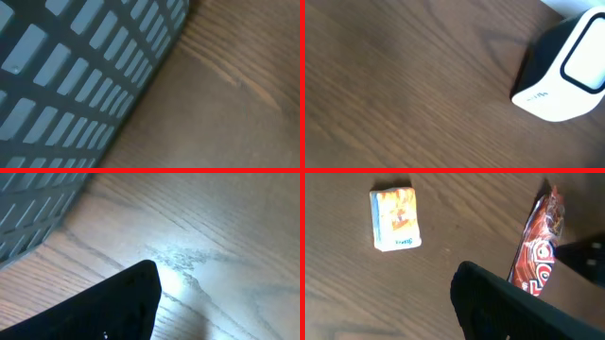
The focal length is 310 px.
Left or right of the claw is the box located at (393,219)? For the box located at (393,219), it's right.
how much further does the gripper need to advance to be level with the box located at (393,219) 0.243 metres more.
